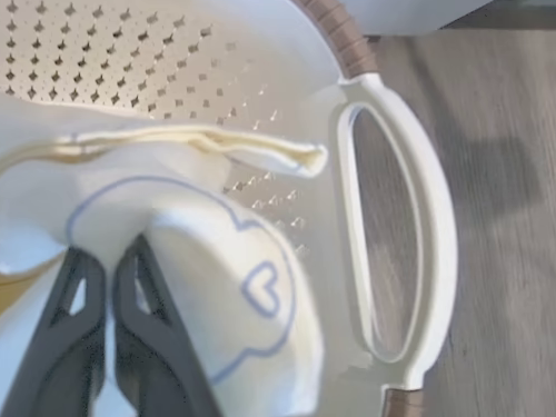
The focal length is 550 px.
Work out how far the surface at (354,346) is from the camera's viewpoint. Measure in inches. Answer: 8.5 in
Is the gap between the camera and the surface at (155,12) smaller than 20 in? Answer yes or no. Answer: Yes
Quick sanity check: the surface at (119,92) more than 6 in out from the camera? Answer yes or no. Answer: Yes
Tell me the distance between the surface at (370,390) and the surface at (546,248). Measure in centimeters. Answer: 36.3 cm
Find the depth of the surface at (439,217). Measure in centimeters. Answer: 18.7 cm
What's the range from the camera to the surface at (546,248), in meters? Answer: 0.521 m
